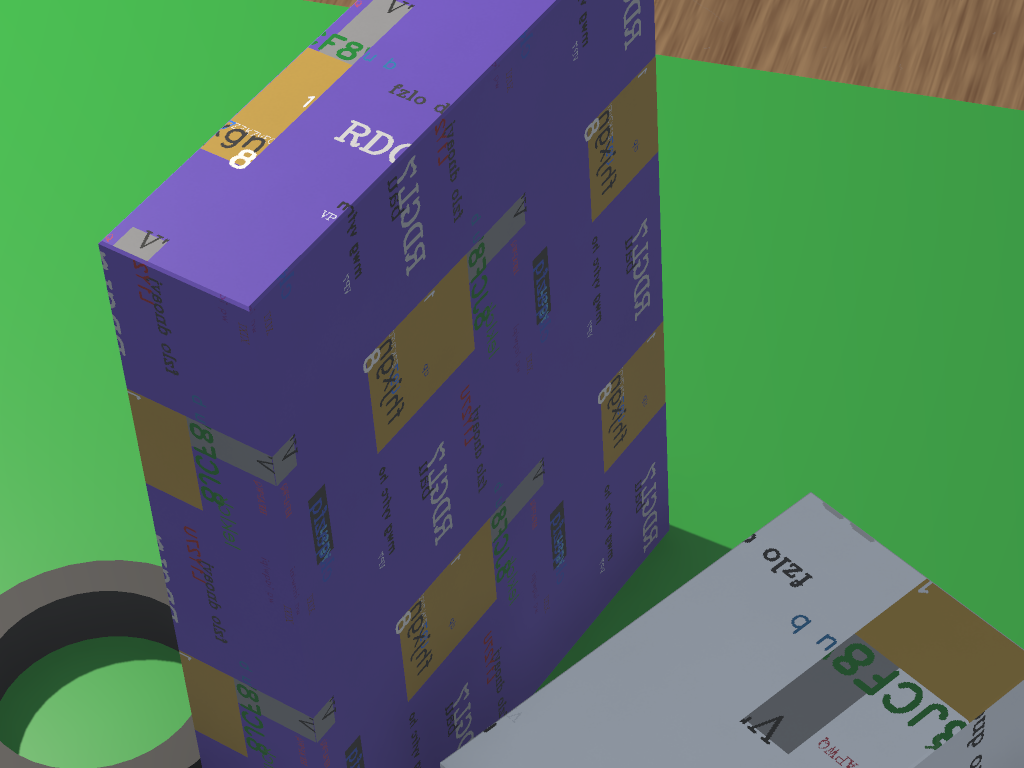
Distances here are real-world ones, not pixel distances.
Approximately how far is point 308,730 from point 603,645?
0.11 meters

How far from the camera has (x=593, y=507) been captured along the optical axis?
3.518 feet

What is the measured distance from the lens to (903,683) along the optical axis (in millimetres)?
1003

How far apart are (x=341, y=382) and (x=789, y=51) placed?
1.52m

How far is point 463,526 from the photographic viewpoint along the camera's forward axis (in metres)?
0.99

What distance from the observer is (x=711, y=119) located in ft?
4.23

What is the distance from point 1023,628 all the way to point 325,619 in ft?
0.92

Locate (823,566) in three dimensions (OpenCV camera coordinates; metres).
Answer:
(0.100, 0.058, 1.038)

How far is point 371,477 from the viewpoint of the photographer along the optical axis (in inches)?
36.54

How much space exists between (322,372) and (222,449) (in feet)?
0.12

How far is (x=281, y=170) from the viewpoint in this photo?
0.87m

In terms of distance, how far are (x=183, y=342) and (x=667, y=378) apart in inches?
14.08

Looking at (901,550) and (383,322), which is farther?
(901,550)

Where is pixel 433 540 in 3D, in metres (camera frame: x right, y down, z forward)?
(-0.024, 0.047, 0.978)

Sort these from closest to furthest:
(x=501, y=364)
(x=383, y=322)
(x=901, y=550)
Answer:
1. (x=383, y=322)
2. (x=501, y=364)
3. (x=901, y=550)

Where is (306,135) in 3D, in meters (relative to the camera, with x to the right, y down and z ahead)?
(-0.056, -0.068, 0.881)

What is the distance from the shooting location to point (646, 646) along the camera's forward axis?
40.10 inches

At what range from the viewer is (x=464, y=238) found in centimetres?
92.1

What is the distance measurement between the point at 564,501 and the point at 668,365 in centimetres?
15.6

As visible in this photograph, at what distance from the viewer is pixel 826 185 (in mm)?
1259

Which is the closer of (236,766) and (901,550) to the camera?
(236,766)

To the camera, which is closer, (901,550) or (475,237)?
(475,237)

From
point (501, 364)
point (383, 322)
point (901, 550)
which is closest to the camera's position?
point (383, 322)
